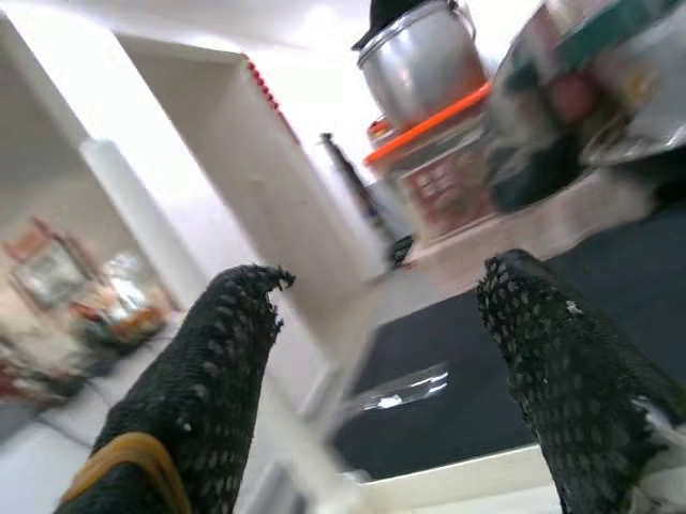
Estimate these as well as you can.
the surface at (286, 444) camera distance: 330 millimeters.
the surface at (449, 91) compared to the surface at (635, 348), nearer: The surface at (635, 348).
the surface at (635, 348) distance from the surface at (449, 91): 992 millimeters.
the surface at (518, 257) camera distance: 91 millimeters.
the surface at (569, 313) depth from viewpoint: 71 millimeters.
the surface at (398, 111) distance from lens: 1024 millimeters.
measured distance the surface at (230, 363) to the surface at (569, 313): 56 millimeters.
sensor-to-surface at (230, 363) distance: 70 millimeters.
